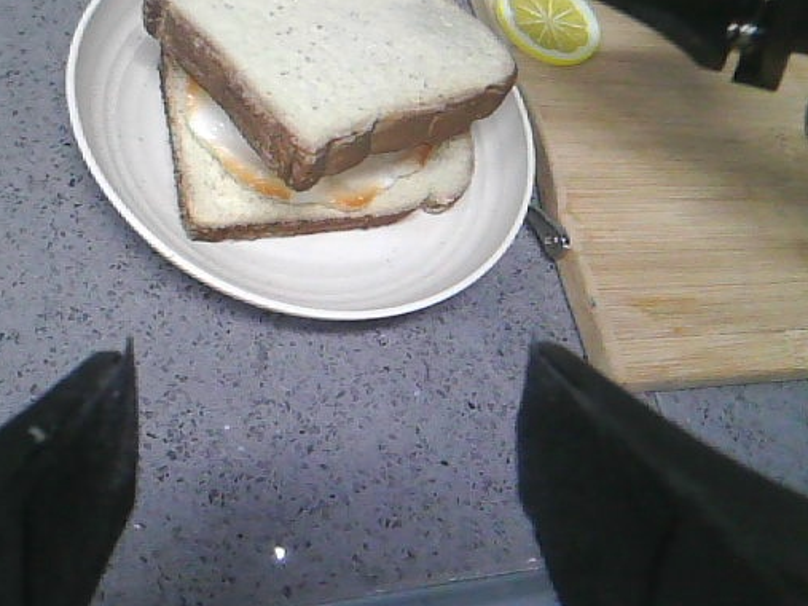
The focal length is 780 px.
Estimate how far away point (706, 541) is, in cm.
7.1
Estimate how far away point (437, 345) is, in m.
0.308
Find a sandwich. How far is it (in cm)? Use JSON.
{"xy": [348, 78], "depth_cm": 29.2}
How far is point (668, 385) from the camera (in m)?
0.323
